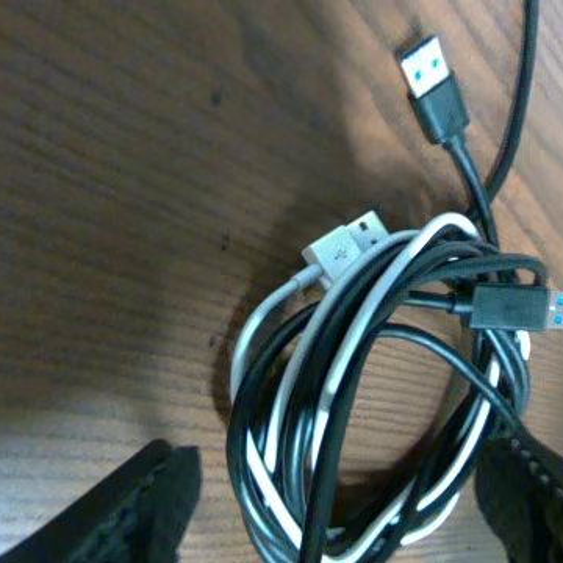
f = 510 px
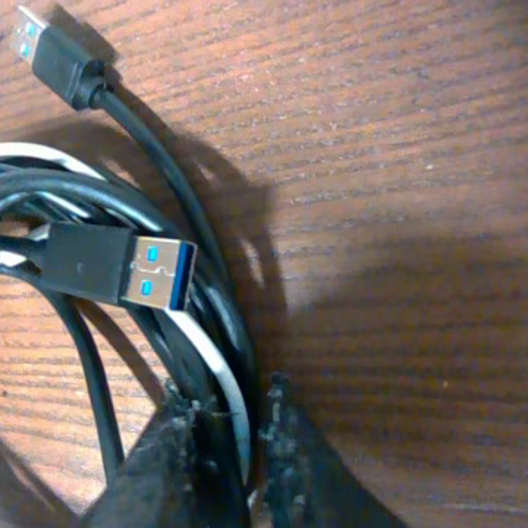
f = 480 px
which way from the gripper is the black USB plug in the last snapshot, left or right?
left
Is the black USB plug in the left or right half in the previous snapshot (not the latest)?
right
